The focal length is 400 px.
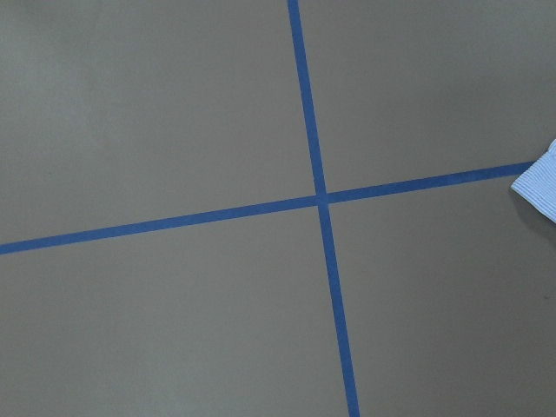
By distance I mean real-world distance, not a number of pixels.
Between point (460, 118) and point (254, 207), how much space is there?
0.206 m

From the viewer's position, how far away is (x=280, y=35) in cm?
38.4

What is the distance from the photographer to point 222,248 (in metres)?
0.387

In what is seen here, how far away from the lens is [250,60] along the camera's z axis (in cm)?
38.7

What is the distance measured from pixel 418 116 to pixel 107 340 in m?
0.367

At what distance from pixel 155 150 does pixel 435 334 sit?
0.314 metres

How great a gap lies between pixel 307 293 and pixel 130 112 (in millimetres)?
246

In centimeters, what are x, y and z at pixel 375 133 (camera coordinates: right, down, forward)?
(9.0, -7.2, 37.4)

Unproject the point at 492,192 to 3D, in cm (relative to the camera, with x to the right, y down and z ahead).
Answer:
(19.2, -1.7, 36.2)

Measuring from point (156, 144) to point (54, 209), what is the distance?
12.4 centimetres

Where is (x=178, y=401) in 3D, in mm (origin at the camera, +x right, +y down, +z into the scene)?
(-96, 184, 390)

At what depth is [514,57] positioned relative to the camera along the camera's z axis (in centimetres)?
36.2

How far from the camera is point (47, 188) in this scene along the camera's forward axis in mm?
407

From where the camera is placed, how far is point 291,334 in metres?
0.379

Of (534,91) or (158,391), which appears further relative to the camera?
(158,391)

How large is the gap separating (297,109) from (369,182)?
0.097 meters

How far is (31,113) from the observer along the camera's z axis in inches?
16.15

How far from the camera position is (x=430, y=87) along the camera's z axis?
1.212 feet

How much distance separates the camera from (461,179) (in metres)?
0.365

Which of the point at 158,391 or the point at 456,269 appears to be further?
the point at 158,391

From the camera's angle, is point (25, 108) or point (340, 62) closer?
point (340, 62)
